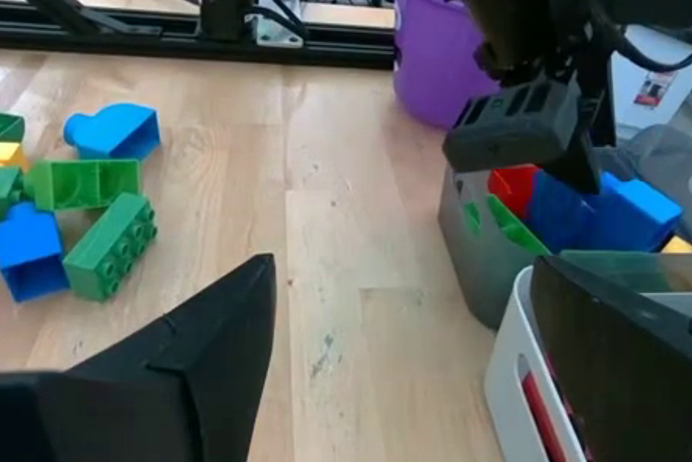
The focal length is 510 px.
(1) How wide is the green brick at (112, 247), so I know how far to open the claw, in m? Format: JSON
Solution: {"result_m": 0.03}
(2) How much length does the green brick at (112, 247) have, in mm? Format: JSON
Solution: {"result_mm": 66}
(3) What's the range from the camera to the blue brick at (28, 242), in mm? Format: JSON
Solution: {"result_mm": 284}
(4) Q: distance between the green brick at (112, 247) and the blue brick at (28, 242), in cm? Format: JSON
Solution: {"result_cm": 4}
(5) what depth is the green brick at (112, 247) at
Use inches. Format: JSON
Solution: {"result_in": 12}
